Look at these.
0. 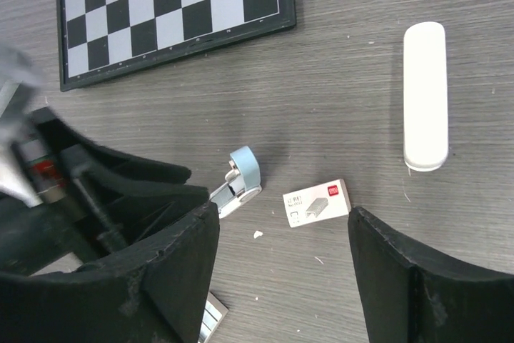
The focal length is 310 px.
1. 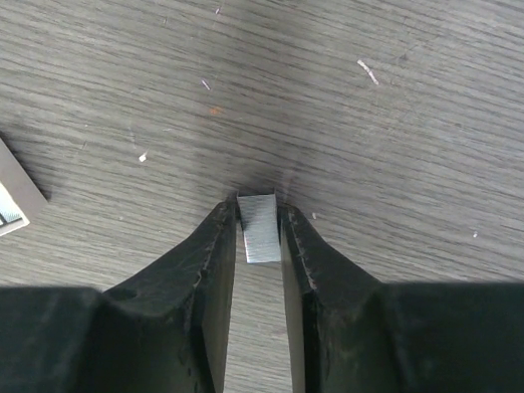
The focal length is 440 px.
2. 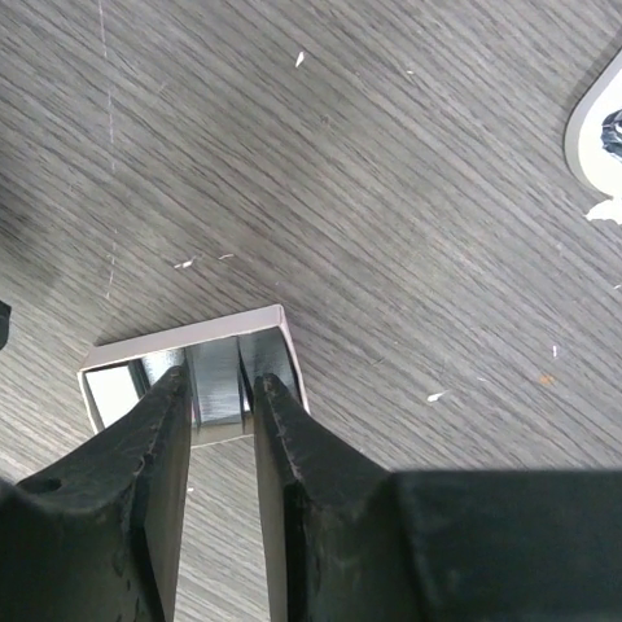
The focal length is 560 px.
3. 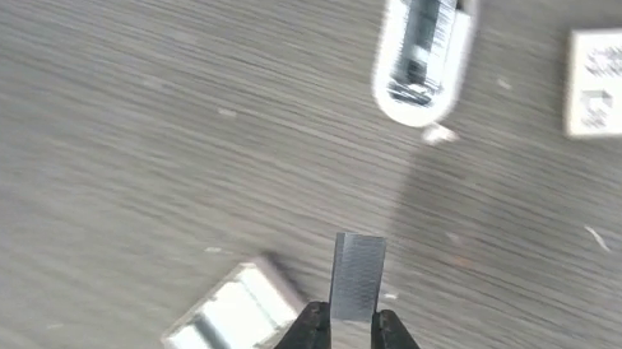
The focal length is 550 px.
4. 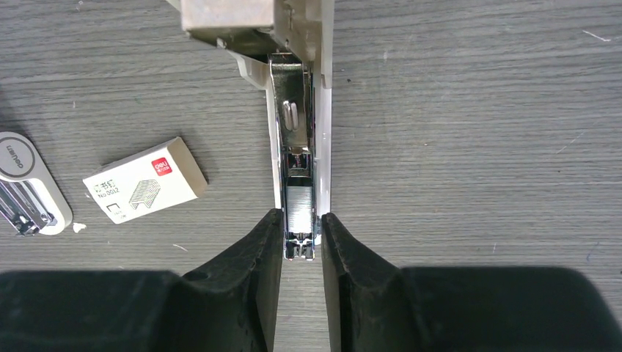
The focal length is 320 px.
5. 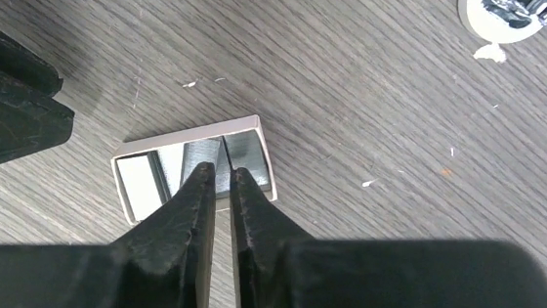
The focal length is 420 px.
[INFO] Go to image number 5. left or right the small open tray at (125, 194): left
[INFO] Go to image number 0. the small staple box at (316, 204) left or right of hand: right
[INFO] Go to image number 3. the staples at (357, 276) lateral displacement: right: 0.2 centimeters
